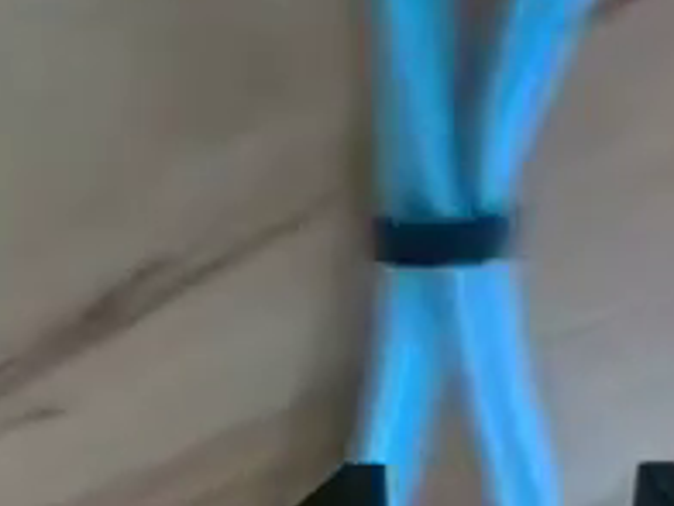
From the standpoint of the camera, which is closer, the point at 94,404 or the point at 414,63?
the point at 414,63

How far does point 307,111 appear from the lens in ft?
0.389

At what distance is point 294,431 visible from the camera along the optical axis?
13.7 centimetres

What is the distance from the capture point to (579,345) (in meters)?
0.132

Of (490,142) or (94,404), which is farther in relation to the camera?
(94,404)

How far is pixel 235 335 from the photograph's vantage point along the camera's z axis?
0.131 metres

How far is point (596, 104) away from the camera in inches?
4.67

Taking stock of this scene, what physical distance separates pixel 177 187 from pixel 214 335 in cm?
1.9

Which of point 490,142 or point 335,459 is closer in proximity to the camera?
point 490,142

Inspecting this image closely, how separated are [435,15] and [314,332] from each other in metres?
0.041

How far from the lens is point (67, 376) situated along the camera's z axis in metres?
0.133

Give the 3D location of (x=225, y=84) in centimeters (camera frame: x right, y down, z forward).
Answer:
(-1.1, -1.7, 11.7)

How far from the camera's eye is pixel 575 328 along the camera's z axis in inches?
5.16

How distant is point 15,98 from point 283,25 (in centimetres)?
2.9

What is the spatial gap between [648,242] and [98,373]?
0.216 feet

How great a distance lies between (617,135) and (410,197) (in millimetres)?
24

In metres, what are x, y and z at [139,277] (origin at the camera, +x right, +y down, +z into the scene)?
(-0.022, 0.003, 0.127)

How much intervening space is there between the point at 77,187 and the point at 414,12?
41mm

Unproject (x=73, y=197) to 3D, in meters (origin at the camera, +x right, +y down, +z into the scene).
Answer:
(-0.028, -0.006, 0.123)

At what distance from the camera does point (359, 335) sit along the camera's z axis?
0.131m

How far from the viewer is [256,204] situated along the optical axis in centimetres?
12.4
